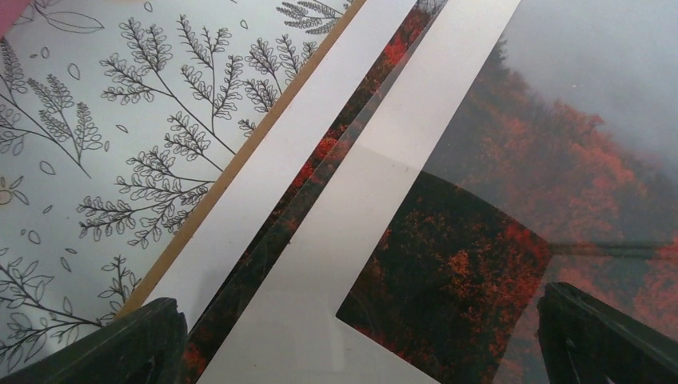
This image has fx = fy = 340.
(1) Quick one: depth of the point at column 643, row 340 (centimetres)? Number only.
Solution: 6.2
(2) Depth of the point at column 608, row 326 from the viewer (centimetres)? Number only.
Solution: 6.7
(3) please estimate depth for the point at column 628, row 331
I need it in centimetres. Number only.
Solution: 6.5
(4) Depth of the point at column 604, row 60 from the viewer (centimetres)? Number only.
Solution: 14.1
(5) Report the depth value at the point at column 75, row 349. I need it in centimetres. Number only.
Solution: 6.5
